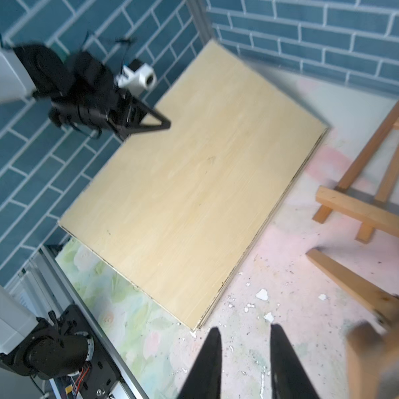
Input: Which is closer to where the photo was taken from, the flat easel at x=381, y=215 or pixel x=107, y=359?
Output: flat easel at x=381, y=215
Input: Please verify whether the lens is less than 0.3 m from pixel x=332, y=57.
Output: Nope.
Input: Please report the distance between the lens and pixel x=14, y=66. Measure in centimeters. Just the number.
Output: 34.0
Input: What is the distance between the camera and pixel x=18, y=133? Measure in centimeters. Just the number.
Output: 53.8
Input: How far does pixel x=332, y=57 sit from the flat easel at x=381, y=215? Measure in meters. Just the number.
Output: 0.387
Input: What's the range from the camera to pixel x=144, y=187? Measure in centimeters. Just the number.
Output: 43.4
